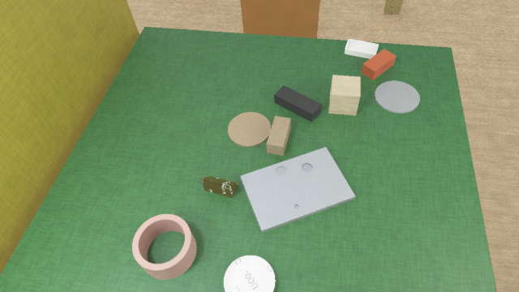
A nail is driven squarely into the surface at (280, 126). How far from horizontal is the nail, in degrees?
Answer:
90 deg
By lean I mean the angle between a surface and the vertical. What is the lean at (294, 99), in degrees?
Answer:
89 deg
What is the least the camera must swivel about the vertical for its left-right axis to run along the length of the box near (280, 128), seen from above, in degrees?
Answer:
76 deg
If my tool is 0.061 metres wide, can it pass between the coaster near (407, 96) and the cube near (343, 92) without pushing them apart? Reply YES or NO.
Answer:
NO
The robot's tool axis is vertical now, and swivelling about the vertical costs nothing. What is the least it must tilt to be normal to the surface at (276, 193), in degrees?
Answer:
0 deg
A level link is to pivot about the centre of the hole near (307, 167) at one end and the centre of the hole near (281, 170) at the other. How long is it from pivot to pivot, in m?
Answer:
0.051 metres
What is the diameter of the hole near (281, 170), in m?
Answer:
0.021 metres
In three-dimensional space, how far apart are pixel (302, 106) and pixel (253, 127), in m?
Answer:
0.113 metres
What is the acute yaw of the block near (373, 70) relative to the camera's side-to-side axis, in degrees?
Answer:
41 deg
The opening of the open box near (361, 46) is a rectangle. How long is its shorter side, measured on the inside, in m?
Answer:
0.038 metres
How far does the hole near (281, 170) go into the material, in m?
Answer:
0.003 metres
